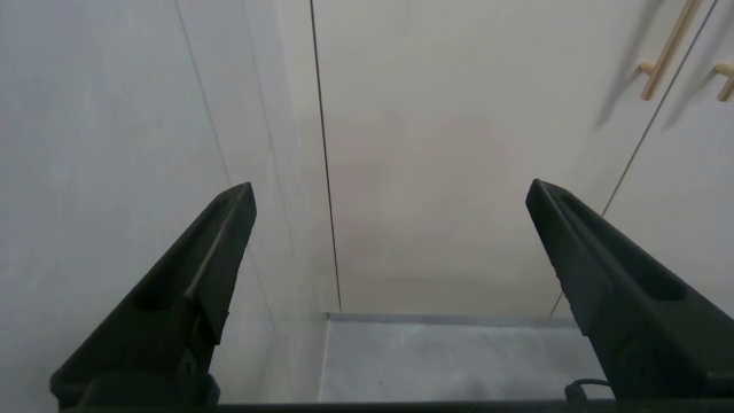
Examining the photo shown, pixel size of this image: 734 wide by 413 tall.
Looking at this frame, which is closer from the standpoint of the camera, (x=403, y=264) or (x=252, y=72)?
(x=252, y=72)

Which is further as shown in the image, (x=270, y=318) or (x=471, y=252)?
(x=471, y=252)

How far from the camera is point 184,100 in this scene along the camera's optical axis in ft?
0.640

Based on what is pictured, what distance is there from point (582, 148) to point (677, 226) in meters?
0.229

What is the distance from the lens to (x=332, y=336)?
72.4 cm

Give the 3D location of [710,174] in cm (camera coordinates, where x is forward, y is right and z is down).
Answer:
(48.8, 45.3, -4.7)

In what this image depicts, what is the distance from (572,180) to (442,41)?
0.266m

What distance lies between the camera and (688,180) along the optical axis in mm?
494

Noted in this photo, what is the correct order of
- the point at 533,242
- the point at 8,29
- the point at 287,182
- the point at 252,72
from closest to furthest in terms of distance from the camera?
the point at 8,29, the point at 252,72, the point at 287,182, the point at 533,242

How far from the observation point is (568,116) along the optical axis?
1.443 ft

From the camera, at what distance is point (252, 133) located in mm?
302

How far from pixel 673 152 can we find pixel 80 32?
592 millimetres

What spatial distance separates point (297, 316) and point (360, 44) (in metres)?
0.337

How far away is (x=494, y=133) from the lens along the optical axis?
45.6 cm

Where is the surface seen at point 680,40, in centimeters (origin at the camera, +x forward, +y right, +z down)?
(37.0, 31.3, -17.0)

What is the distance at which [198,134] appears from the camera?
8.33 inches

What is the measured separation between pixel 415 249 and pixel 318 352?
0.805 ft

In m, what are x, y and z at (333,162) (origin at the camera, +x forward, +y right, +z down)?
(0.486, -0.044, -0.063)

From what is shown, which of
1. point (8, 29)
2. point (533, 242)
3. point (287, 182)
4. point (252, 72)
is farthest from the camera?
point (533, 242)

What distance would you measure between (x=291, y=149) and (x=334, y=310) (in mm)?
380

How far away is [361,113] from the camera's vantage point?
43.9 cm

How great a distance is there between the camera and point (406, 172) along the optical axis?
1.629 ft

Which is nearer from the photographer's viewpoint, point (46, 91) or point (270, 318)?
point (46, 91)
